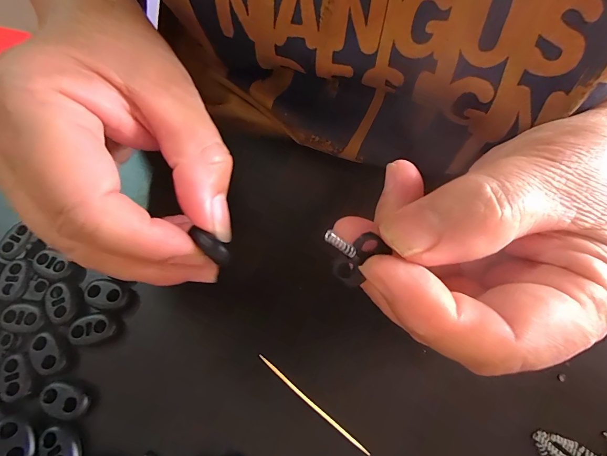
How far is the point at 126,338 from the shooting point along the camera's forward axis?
0.163 m

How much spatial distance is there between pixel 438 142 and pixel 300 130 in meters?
0.074

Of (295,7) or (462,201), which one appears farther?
(295,7)

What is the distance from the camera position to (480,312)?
8.6cm

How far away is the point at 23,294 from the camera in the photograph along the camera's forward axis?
0.165 metres

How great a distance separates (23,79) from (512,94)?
175mm

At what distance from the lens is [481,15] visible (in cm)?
13.2

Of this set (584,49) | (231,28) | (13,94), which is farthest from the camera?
(231,28)

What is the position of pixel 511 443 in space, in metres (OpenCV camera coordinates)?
(0.092, 0.096, 0.147)

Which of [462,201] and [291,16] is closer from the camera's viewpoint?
[462,201]

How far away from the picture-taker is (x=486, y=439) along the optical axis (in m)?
0.148

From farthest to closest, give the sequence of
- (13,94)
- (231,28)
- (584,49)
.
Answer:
(231,28), (584,49), (13,94)

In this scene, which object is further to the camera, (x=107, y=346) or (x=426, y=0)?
(x=107, y=346)

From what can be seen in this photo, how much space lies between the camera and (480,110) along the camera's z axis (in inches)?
5.79

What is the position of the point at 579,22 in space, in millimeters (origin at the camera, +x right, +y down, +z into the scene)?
(104, -77, 125)

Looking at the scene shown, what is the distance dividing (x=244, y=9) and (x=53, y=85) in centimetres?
9.0

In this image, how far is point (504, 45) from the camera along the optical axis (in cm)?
13.5

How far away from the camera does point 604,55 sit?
0.413 feet

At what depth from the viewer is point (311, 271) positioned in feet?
0.593

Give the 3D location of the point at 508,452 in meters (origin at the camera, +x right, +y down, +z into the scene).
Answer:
(0.091, 0.099, 0.147)

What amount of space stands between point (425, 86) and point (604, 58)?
64 millimetres

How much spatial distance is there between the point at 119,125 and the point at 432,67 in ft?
0.413
